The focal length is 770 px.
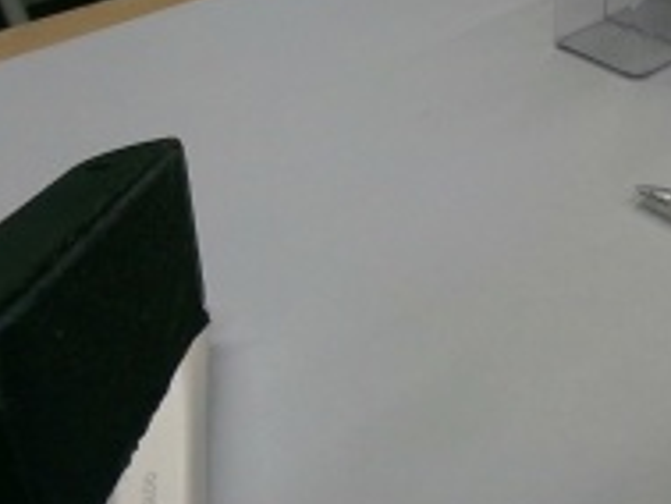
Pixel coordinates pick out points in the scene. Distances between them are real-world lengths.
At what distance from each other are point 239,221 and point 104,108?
0.13 metres

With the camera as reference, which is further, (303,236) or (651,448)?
(303,236)

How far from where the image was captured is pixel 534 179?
0.30m

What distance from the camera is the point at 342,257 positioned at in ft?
0.94

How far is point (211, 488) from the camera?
22.2 centimetres

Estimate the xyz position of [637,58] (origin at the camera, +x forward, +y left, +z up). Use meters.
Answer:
(0.354, -0.147, 0.094)

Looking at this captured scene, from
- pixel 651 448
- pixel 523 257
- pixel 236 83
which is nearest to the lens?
pixel 651 448

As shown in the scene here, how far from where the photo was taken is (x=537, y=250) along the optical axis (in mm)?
272

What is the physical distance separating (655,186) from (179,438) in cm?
19.7

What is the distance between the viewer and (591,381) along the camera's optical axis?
0.22 m

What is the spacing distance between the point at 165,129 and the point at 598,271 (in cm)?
21.8

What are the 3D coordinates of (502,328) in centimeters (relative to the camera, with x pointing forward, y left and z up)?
(24.6, -5.4, -2.5)

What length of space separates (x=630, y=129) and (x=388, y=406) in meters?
0.17

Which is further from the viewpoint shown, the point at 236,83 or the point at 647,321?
the point at 236,83

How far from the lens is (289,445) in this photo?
0.23 m

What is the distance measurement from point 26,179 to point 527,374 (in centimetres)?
24.0

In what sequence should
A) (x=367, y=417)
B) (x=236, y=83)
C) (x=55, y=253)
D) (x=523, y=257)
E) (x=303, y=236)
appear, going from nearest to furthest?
(x=55, y=253), (x=367, y=417), (x=523, y=257), (x=303, y=236), (x=236, y=83)

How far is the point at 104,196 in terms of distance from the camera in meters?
0.08

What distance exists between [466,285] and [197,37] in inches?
10.44

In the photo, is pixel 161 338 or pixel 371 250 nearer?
pixel 161 338

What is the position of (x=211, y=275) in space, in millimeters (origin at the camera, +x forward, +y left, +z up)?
(292, 43, -8)

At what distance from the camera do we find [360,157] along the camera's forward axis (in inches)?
13.20

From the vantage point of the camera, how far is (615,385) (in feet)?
0.73
